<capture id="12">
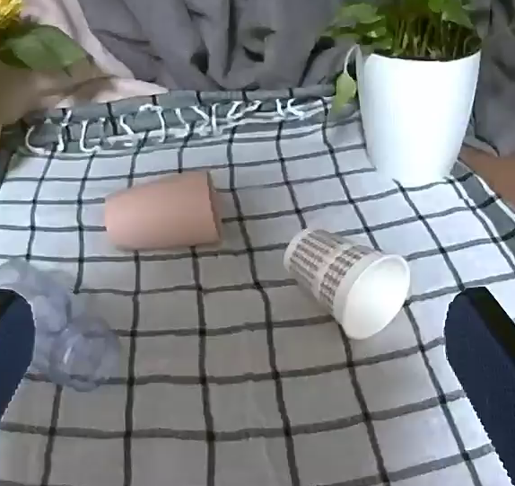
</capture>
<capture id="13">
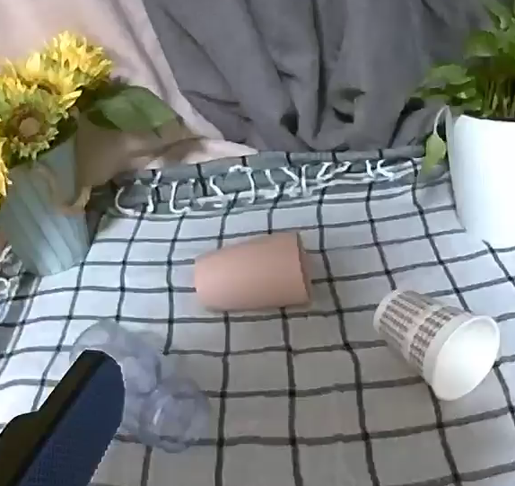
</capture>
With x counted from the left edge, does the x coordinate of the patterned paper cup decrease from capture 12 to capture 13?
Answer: no
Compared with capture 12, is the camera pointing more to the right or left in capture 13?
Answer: left
